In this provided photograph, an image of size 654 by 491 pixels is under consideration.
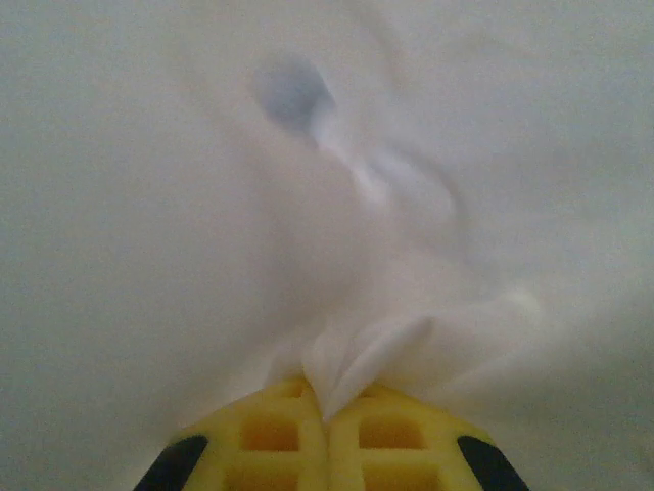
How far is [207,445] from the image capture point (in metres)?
0.062

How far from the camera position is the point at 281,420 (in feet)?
0.235

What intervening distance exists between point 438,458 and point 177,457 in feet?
0.127

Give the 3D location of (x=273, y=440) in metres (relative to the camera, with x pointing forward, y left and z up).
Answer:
(0.073, 0.011, -0.036)

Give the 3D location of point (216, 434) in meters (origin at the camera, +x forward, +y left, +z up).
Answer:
(0.065, 0.019, -0.031)

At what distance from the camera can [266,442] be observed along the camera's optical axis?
73mm

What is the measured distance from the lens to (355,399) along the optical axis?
3.02 inches

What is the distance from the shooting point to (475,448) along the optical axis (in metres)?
0.061

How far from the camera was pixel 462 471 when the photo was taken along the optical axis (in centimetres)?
5.6

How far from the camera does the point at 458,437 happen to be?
0.209 ft

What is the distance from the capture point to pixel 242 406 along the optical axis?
0.074m

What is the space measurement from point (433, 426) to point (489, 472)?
1.3 cm

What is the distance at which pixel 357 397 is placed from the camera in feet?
0.256

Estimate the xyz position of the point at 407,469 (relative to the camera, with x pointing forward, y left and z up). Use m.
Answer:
(0.059, -0.011, -0.033)
